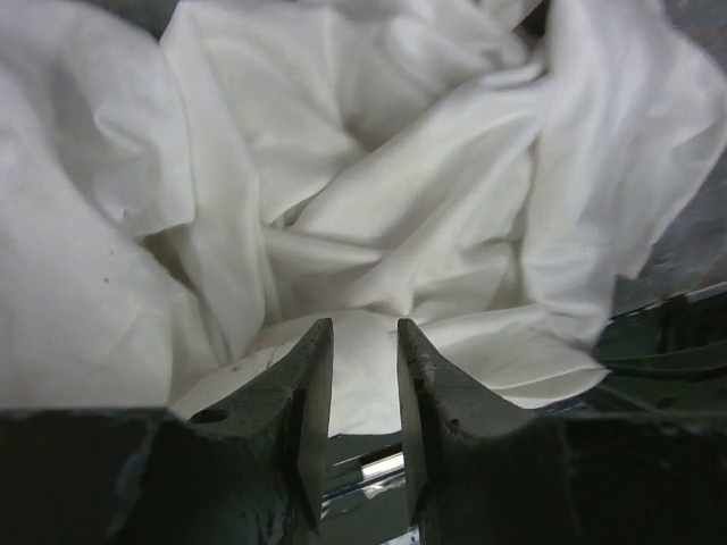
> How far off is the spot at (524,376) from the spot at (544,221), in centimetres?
approximately 8.6 centimetres
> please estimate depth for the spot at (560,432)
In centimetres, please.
approximately 3.3 centimetres
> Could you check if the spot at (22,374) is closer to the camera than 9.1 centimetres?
no
